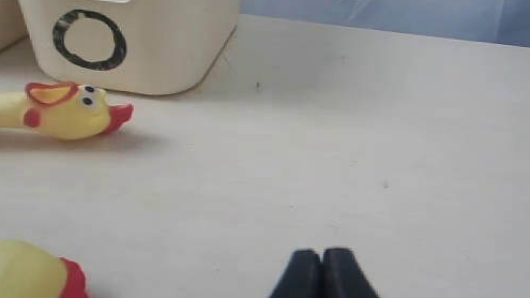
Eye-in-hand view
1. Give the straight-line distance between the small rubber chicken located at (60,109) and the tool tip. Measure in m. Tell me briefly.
Around 0.340m, I'd say.
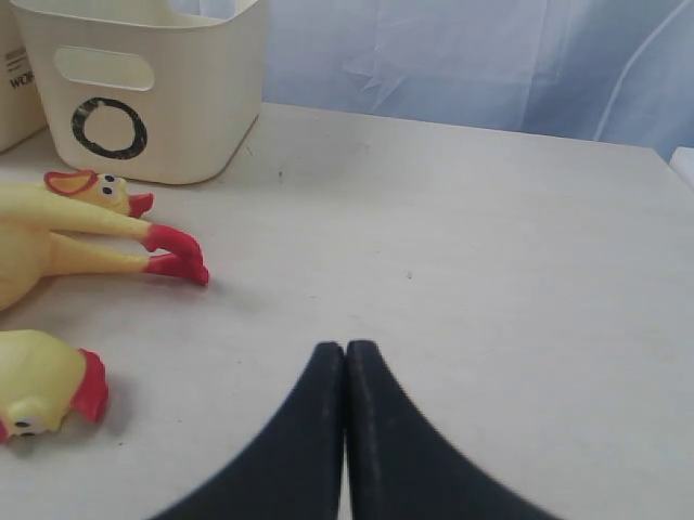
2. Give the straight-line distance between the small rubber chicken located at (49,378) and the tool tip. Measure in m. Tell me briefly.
Around 0.217m, I'd say.
